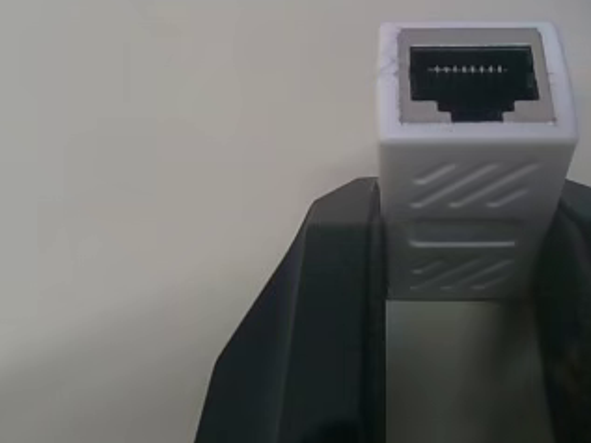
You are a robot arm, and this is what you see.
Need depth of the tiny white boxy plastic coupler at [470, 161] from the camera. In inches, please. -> Around 2.9 inches
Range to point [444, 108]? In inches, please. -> Around 3.0 inches
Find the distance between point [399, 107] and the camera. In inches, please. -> Around 3.0 inches
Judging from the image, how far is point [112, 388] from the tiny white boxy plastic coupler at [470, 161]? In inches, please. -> Around 2.1 inches
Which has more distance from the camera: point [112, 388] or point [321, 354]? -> Point [112, 388]
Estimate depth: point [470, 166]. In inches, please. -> Around 3.0 inches
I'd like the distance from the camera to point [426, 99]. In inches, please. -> Around 3.0 inches
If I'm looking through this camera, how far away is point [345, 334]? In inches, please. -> Around 2.6 inches
